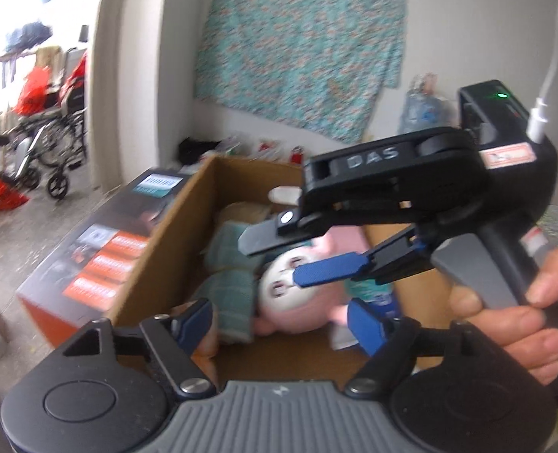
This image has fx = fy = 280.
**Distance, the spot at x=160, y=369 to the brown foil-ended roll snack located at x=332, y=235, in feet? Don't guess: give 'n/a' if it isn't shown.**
n/a

**Find an open box. Give the pixel, then the depth in feet. Don't guess: give 'n/a' if it isn't shown.**
x=186, y=221, 1.2 ft

